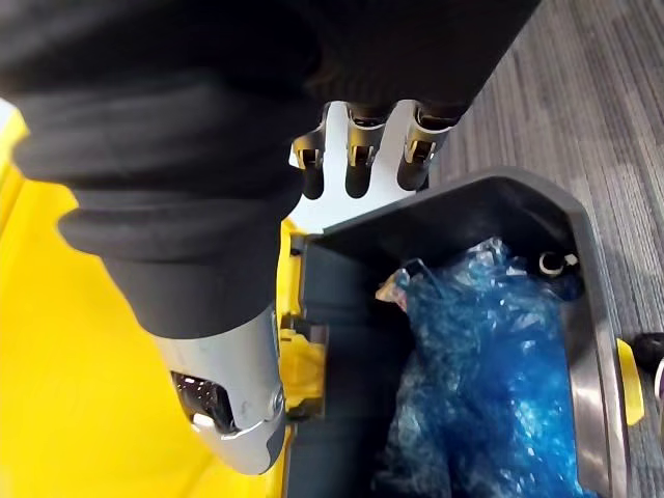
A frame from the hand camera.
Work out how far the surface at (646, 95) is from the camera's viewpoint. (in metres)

Estimated at 0.504 m.

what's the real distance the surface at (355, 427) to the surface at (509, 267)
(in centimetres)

Around 27.0 cm, point to point.

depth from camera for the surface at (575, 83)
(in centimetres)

That's 59.3 cm.

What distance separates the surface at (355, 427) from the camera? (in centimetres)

Depth: 39.3 cm.

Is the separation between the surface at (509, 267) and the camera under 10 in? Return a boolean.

false

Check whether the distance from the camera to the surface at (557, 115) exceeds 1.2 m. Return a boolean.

false

